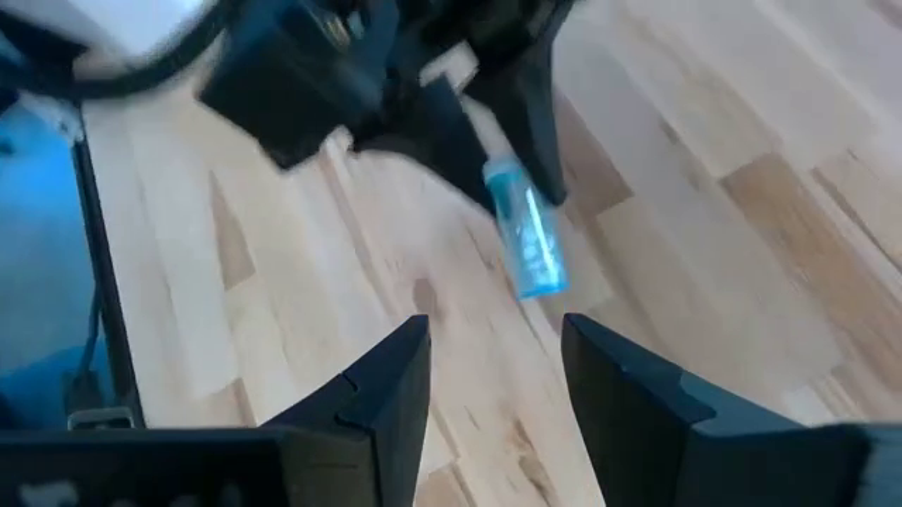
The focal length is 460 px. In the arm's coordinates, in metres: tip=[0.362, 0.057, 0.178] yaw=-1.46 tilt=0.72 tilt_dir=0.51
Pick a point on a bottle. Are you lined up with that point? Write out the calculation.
Bottle: at (537, 268)
Where the gripper would land if lowered straight down: (577, 366)
Error right in the image ~ -0.002 m
Error up in the image ~ 0.032 m
Image right, in the arm's axes = (cos(yaw), sin(yaw)) = (cos(-1.46), sin(-1.46)) = (0.111, -0.994)
Image up, in the arm's axes = (-sin(yaw), cos(yaw)) = (0.994, 0.111)
Move = error right * image right + error up * image up = -0.002 * (0.111, -0.994) + 0.032 * (0.994, 0.111) = (0.032, 0.006) m
New position = tip + move = (0.362, 0.057) + (0.032, 0.006) = (0.394, 0.063) m
Distance to move = sqrt(0.032**2 + 0.006**2) = 0.033 m
Lined up (within 0.02 m)? 0.033 >= 0.02, so no
